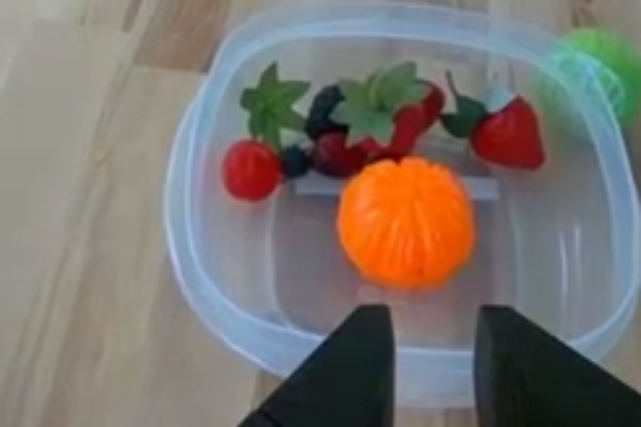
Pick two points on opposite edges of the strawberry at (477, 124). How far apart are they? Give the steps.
Actual size ≈ 4.4 cm
Edge pixels: (441, 117), (541, 137)
Apparent size = sqrt((541 - 441)^2 + (137 - 117)^2) = 102 px
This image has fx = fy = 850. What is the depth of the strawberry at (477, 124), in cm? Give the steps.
Distance = focal length * actual size / apparent size = 850 * 4.4 / 102 = 36.7 cm
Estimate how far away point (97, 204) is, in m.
0.347
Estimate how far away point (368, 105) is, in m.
0.349
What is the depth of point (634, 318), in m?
0.340
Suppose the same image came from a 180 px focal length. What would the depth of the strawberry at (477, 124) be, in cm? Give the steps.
Distance = focal length * actual size / apparent size = 180 * 4.4 / 102 = 7.8 cm
